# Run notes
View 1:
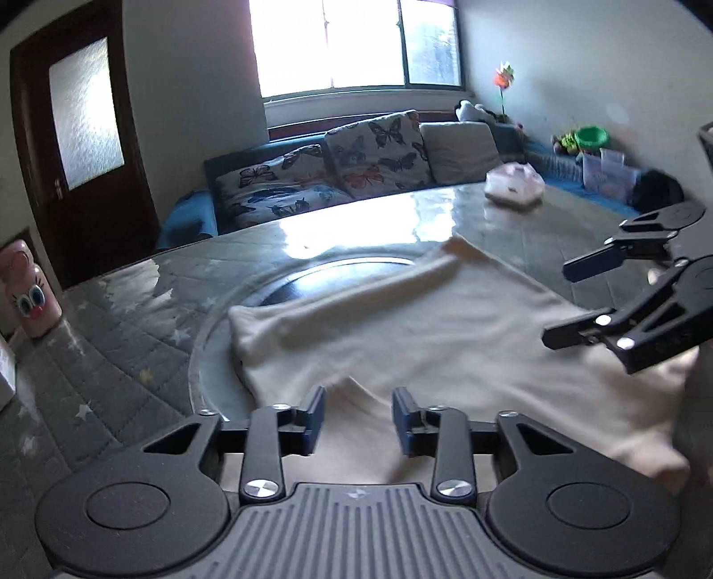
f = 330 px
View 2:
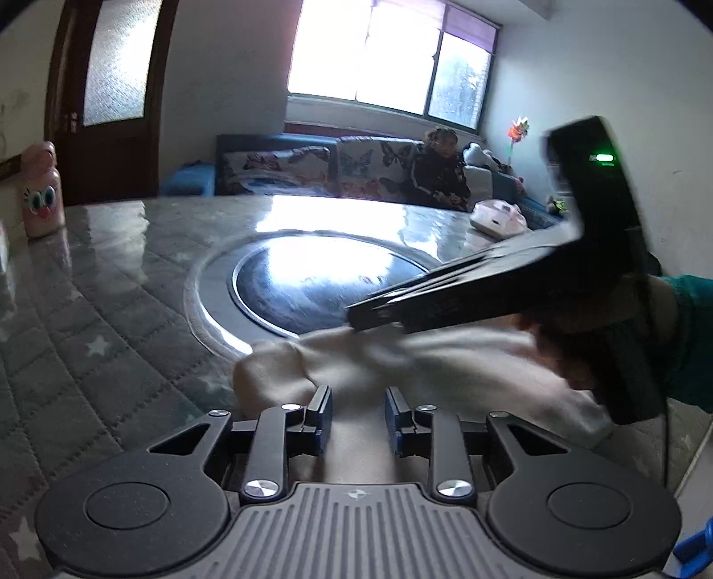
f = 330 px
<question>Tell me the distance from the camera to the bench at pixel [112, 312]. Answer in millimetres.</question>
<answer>about 232 millimeters</answer>
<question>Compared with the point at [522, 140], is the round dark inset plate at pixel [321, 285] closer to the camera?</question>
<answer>yes</answer>
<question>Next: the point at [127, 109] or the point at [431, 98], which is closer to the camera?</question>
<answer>the point at [127, 109]</answer>
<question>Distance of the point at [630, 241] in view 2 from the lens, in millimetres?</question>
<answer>about 111 millimeters</answer>
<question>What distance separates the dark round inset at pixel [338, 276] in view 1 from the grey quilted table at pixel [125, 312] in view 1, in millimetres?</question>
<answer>about 293 millimeters</answer>
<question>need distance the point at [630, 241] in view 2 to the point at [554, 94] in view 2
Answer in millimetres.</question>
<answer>about 3020 millimeters</answer>
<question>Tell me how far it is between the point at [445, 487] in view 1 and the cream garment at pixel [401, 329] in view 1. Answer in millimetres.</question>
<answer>about 227 millimeters</answer>
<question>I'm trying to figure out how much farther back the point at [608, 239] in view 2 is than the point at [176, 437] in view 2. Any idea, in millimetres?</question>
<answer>about 42 millimeters</answer>
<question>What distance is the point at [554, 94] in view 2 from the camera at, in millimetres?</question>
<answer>about 1979 millimeters</answer>
